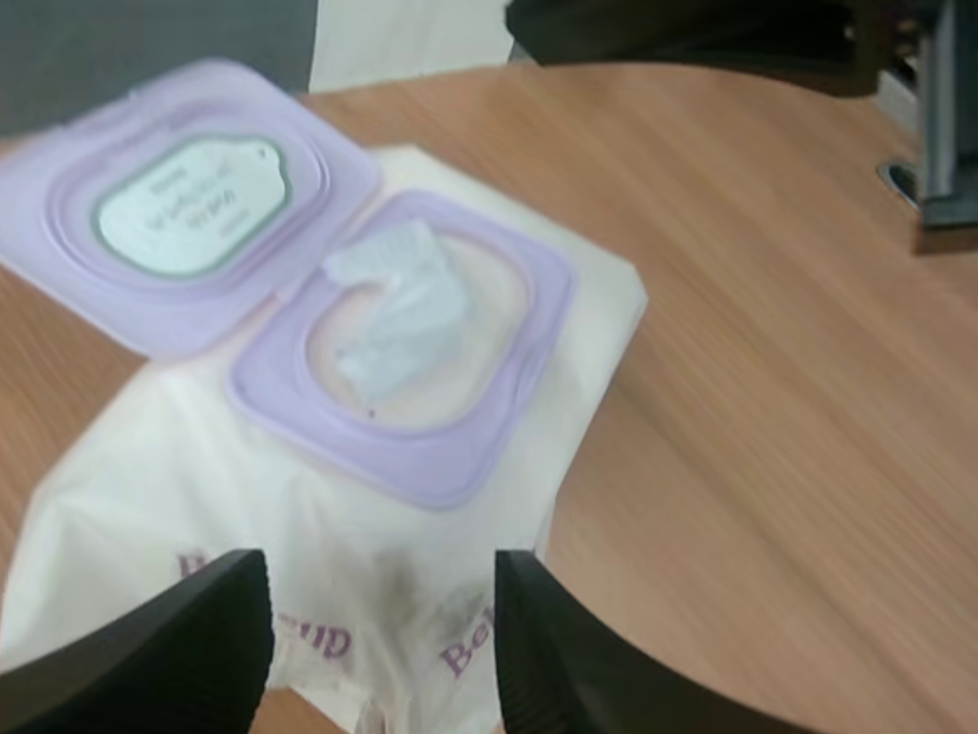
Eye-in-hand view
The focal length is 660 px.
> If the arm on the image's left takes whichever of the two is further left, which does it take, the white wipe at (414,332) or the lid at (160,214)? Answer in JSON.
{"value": "the lid"}
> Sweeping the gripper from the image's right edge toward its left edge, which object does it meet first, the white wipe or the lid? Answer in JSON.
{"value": "the white wipe"}
